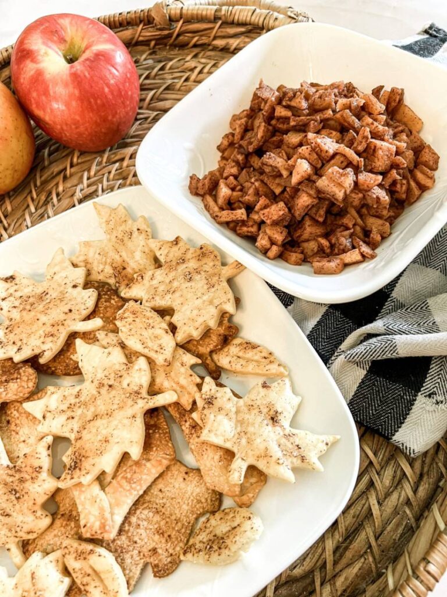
What's the camera's distance to the red apple near (76, 81)? I need it in cm. Number only.
=> 47.4
What depth does the camera see the maple leaf shaped chip near (99, 412) at? I need it in cm. Number only.
=> 41.0
What distance separates the maple leaf shaped chip near (99, 412) from the red apple near (76, 81)? I need it in cm. Number only.
=> 18.1
How wide is the red apple near (76, 81), for grasping purposes? I need it in cm. Number only.
=> 8.0
